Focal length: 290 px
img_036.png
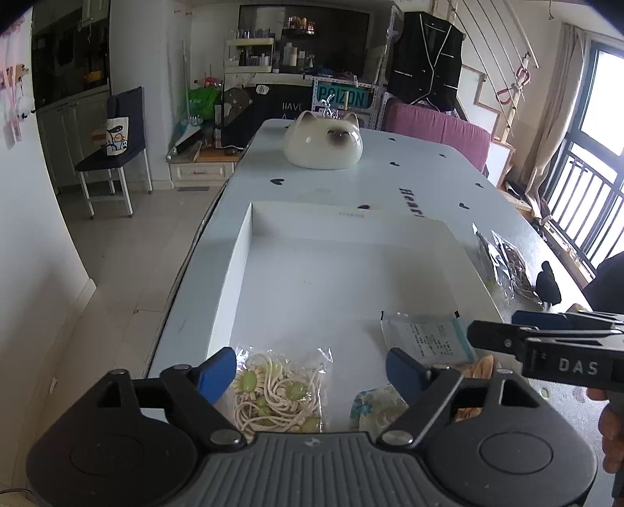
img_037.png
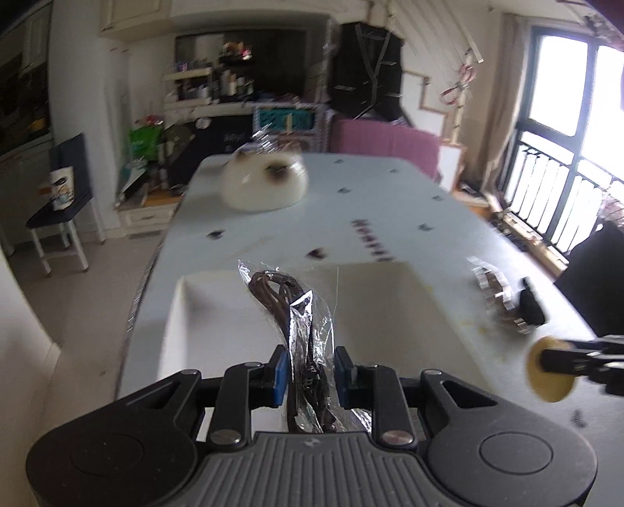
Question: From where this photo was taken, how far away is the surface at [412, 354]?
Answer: 0.30 m

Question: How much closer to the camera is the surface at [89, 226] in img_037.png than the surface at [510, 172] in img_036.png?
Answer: 0.60 m

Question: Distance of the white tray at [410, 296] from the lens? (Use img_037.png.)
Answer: 0.34 m

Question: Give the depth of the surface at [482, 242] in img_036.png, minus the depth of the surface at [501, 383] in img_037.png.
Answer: 0.13 m

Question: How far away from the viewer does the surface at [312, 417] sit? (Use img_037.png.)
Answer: 0.13 m

